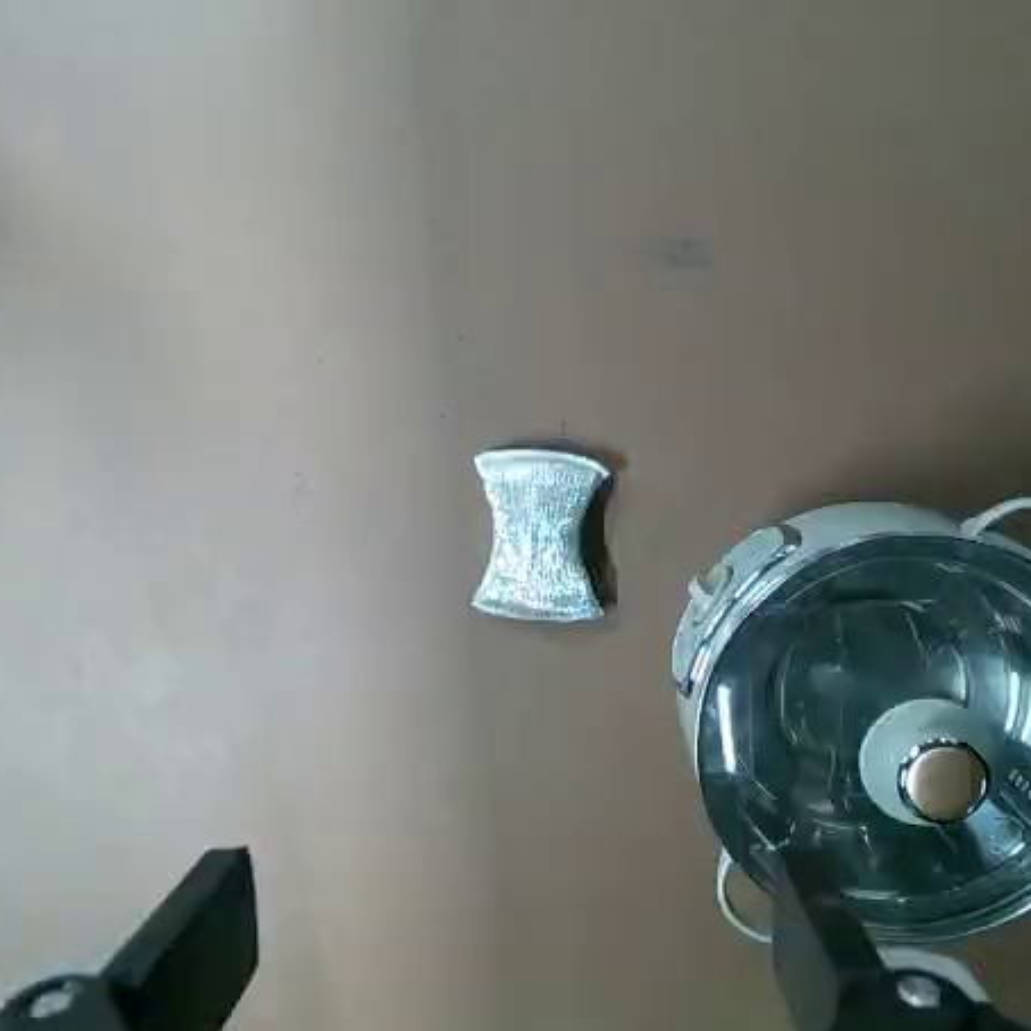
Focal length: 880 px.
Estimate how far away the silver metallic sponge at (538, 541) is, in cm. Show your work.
Physical span ≈ 11.7 cm
Endpoints: (535, 618), (543, 450)
Span in the image = √((543 - 535)² + (618 - 450)²) = 168 px
Distance from the camera = focal length · physical span / span in the image = 880 · 11.7 / 168 = 61.3 cm
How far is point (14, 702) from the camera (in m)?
0.677
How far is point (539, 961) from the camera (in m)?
0.671
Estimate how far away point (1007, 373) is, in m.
0.582
